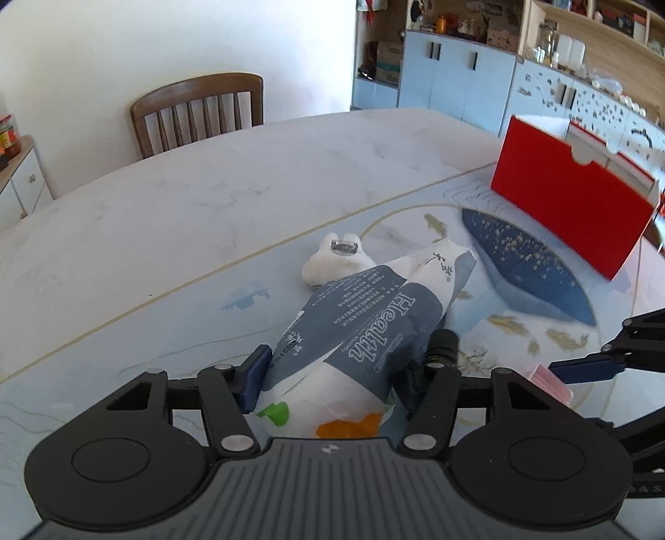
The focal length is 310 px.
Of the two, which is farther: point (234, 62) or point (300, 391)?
point (234, 62)

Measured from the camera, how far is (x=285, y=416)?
0.328 feet

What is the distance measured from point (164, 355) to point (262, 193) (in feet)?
0.67

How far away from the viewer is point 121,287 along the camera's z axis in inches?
8.79

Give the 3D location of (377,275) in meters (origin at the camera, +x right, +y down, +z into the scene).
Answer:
(0.021, -0.001, 0.139)

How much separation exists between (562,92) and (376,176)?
6.314 feet

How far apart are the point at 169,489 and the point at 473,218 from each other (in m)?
0.34

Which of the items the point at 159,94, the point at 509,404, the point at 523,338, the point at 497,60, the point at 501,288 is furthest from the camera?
the point at 497,60

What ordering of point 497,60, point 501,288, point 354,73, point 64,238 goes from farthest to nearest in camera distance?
1. point 354,73
2. point 497,60
3. point 64,238
4. point 501,288

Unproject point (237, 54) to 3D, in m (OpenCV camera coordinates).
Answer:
(-0.327, -0.788, 0.857)

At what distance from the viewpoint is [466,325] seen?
0.695 feet

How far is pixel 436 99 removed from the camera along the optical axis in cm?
208.7

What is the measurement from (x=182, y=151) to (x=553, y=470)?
1.691 ft

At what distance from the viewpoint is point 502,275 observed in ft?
0.82

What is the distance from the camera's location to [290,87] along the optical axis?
1.07 metres

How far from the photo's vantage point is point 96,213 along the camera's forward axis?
0.984ft

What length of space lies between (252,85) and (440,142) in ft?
2.36

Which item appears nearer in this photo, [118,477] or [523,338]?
[118,477]

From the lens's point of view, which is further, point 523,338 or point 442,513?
point 523,338

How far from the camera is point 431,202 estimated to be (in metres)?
0.33

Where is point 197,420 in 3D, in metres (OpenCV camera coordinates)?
(-0.077, 0.083, 0.155)

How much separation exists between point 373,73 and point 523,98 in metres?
1.51

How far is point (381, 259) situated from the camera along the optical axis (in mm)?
258
